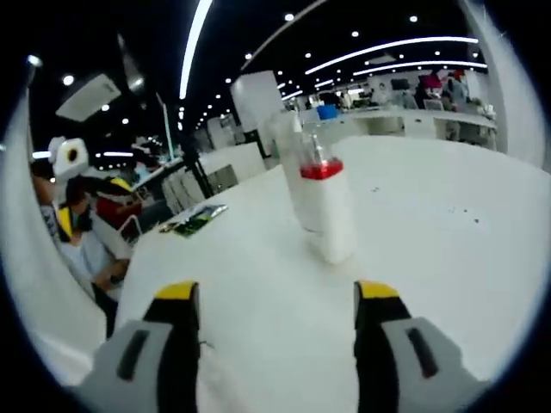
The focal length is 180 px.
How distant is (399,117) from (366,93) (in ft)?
12.56

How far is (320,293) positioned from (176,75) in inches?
159.63

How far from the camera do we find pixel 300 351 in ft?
0.41

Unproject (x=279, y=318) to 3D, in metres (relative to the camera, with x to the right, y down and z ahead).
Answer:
(0.003, 0.122, 0.165)

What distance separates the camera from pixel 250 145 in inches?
82.86

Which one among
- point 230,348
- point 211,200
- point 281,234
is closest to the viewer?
point 230,348

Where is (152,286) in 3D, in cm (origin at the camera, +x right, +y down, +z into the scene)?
(-23.7, 15.9, 25.8)

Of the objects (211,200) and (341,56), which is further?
(341,56)

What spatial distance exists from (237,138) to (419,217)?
5634mm

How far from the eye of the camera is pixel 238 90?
13.107 feet

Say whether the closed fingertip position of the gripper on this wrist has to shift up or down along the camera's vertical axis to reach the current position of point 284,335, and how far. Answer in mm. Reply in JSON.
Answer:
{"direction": "down", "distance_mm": 75}

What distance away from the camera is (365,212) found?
0.929 ft

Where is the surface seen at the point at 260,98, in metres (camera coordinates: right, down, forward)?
(-0.413, -2.707, 4.032)

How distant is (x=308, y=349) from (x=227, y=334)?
0.301 feet

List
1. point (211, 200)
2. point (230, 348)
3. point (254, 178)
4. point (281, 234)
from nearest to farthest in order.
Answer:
point (230, 348) < point (281, 234) < point (211, 200) < point (254, 178)

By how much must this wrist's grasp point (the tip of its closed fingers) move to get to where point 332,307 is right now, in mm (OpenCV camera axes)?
(47, 52, 31)

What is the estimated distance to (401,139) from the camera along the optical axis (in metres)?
0.62

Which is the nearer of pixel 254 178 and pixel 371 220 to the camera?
pixel 371 220

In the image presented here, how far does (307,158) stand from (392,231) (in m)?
0.17

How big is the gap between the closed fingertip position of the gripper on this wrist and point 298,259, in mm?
117

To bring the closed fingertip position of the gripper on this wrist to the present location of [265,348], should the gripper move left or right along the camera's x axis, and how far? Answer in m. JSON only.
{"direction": "left", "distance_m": 0.022}

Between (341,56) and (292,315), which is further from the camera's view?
(341,56)

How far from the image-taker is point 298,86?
15.731 feet

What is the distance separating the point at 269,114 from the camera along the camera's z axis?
423.3 centimetres

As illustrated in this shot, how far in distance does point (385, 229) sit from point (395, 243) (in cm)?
3.4

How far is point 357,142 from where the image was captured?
74.9 centimetres

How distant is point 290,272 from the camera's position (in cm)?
22.3
